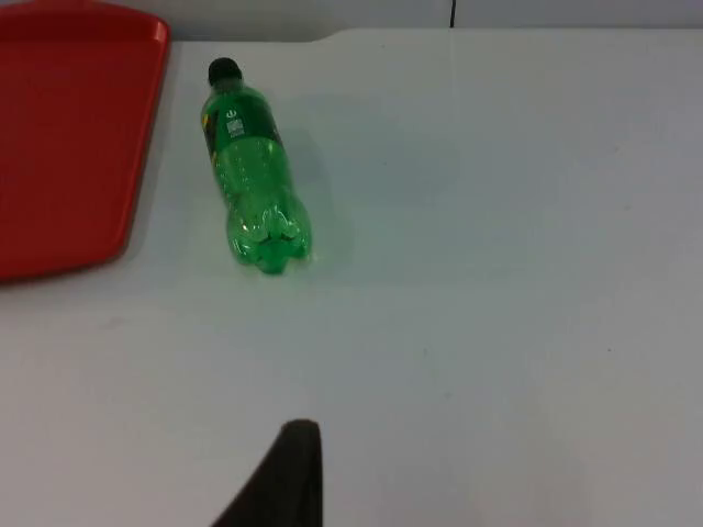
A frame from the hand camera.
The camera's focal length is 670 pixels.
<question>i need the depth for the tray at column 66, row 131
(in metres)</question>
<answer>0.614 m</answer>
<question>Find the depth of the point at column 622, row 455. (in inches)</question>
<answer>16.1 in</answer>
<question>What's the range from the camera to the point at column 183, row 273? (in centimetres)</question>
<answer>50.7 cm</answer>
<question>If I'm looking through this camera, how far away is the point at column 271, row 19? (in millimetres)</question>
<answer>717 mm</answer>
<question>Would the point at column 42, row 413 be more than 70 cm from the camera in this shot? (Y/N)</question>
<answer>N</answer>
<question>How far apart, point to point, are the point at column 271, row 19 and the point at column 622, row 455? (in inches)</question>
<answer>21.7 in</answer>
